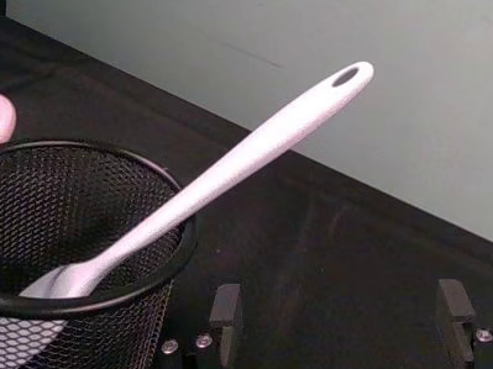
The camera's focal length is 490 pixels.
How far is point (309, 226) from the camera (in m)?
0.36
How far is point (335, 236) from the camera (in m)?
0.36
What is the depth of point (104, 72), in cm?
45.5
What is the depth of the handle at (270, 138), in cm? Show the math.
Physical span ≈ 12.9 cm
Edges: (98, 268), (371, 64)
Apparent span = √((371 - 98)² + (268 - 64)²) = 341 px
Distance = focal length × physical span / apparent span = 490 × 12.9 / 341 = 18.5 cm
